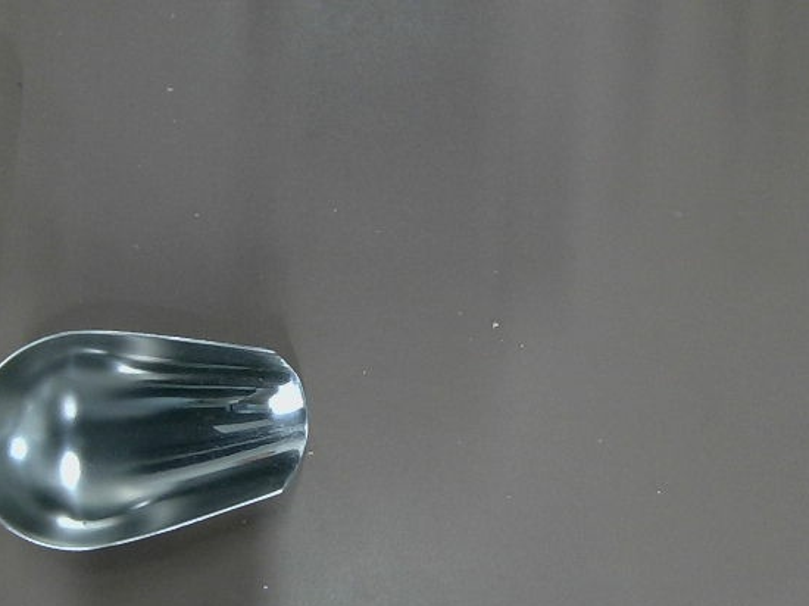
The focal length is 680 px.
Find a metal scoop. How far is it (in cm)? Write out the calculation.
Location: (111, 437)
Edges: (105, 331), (105, 546)
Apparent size = 546 - 331 = 215 px
True size: about 9.7 cm
Depth = focal length * true size / apparent size = 680 * 9.7 / 215 = 30.7 cm
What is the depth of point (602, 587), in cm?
34.9
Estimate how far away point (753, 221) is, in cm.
35.0
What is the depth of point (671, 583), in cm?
35.0
